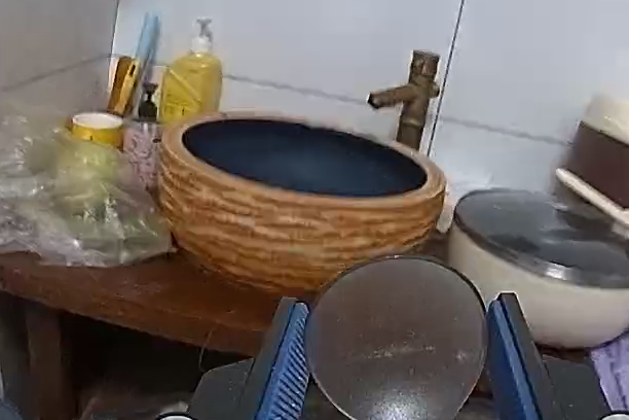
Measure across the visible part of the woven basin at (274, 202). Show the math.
Actual size ≈ 33.1 cm
Edge pixels: (160, 178), (426, 237)
Size in pixels = sqrt((426 - 160)^2 + (237 - 178)^2) = 272 px
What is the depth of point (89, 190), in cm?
72.4
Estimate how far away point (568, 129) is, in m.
1.123
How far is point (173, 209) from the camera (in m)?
0.729
